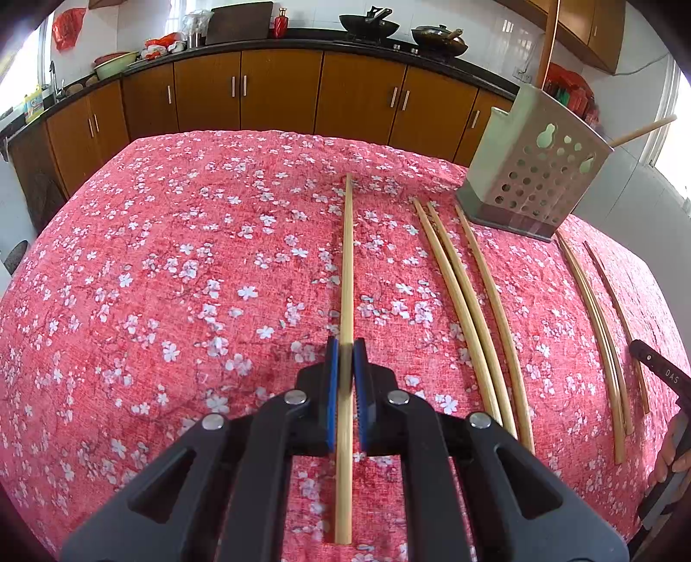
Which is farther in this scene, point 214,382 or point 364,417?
point 214,382

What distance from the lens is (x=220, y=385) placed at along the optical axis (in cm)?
10.6

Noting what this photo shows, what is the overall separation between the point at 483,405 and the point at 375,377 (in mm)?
79

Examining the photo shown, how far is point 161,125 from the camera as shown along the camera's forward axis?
991 mm

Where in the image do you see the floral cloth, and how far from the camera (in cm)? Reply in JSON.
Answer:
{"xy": [173, 281], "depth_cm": 13.6}

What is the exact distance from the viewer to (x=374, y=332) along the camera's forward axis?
138mm

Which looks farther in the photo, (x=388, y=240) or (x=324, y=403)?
(x=388, y=240)

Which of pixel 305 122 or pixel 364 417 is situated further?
pixel 305 122

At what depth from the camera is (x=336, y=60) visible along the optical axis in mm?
854

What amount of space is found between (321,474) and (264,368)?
5.5cm

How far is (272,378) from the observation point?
11.4cm

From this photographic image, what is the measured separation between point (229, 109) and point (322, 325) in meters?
1.34

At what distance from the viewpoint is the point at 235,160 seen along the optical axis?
0.23m

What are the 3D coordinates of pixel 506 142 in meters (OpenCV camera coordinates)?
(0.132, -0.114, 0.165)

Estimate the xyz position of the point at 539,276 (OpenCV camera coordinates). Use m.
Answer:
(0.178, -0.005, 0.195)

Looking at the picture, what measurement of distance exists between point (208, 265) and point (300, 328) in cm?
7.1

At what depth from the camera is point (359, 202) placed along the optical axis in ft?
0.69

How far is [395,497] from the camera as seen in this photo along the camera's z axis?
3.36 inches
